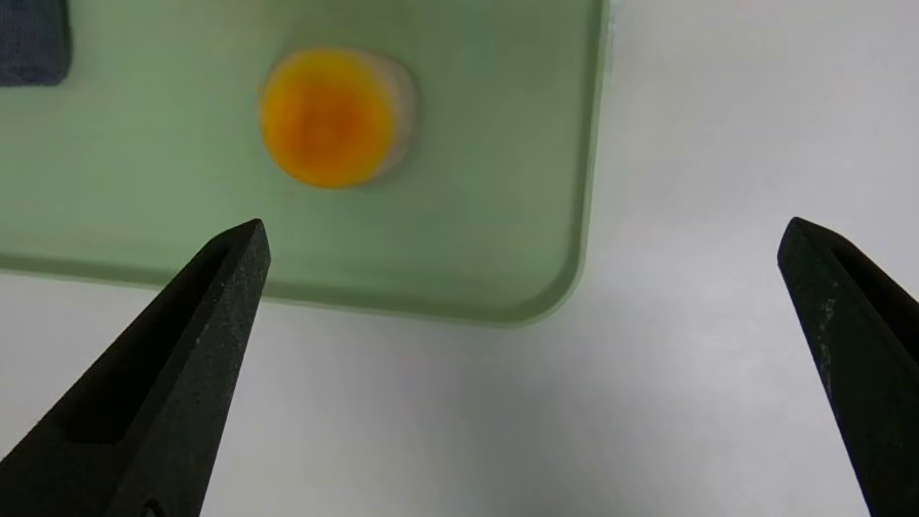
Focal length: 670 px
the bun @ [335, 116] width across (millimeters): 63
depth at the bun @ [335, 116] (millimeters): 251
